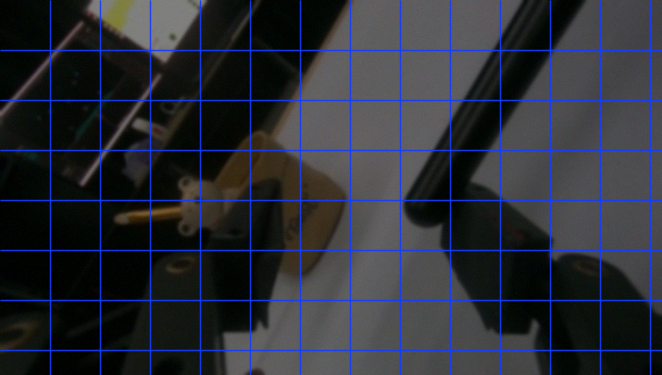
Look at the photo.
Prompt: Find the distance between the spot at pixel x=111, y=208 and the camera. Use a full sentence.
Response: The estimated depth of the spot at pixel x=111, y=208 from the camera is 1435 mm.

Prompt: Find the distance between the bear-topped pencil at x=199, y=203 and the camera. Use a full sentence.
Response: The bear-topped pencil at x=199, y=203 has a depth from the camera of 196 mm.

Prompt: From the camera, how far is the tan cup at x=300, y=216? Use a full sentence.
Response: The z-distance from the camera to the tan cup at x=300, y=216 is 229 mm.

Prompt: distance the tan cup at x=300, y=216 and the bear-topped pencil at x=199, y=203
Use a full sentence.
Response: A string stretched from the tan cup at x=300, y=216 to the bear-topped pencil at x=199, y=203 would measure 65 mm.

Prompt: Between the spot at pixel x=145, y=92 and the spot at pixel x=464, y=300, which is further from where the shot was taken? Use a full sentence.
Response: Of the spot at pixel x=464, y=300 and the spot at pixel x=145, y=92, the one sitting further away is the spot at pixel x=145, y=92.

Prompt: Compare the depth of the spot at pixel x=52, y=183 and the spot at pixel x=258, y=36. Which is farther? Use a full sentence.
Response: Between the spot at pixel x=52, y=183 and the spot at pixel x=258, y=36, the greater distance from the camera belongs to the spot at pixel x=258, y=36.

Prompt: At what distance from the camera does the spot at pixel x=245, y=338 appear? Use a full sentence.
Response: Judging by eye, the spot at pixel x=245, y=338 is 267 mm from the camera.

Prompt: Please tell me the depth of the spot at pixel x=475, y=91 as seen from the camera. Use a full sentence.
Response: Relative to the camera, the spot at pixel x=475, y=91 sits at a depth of 83 mm.

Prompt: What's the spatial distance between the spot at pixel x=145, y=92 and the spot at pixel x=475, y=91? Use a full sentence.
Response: Between the spot at pixel x=145, y=92 and the spot at pixel x=475, y=91, the distance is 1679 mm.

